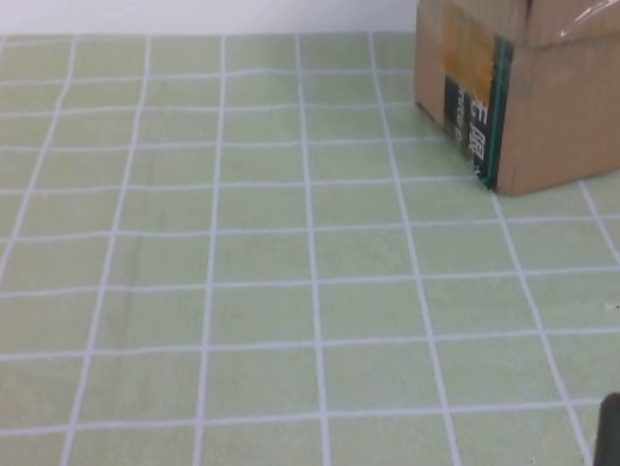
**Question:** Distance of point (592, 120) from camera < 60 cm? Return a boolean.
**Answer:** true

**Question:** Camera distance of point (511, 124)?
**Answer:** about 41.9 cm

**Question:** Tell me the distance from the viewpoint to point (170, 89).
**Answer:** about 54.9 cm

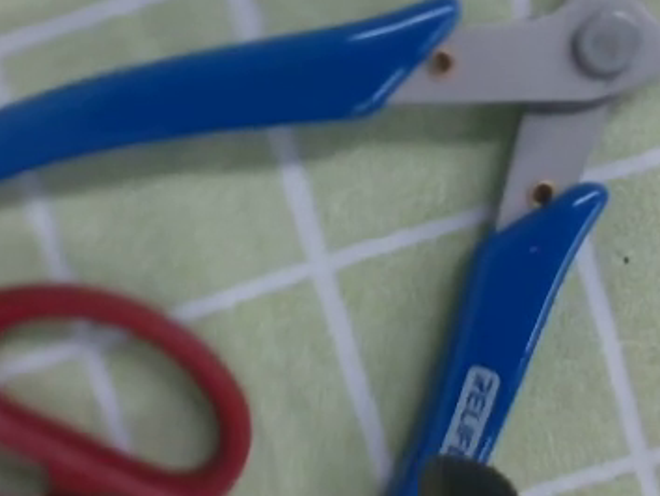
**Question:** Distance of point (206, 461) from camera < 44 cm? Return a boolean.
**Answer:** true

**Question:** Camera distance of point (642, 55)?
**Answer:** about 17.3 cm

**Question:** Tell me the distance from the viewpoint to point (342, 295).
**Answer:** about 18.5 cm

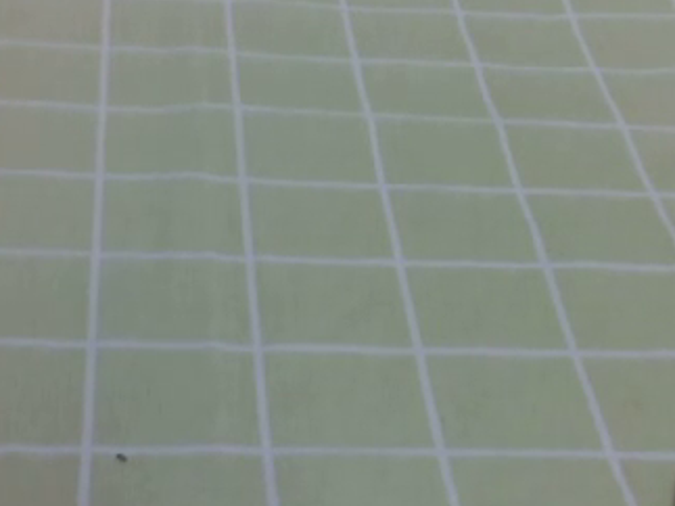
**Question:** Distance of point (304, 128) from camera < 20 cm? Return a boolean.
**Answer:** false

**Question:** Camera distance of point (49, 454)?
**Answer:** about 32.9 cm

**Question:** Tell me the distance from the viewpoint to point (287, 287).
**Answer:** about 39.4 cm

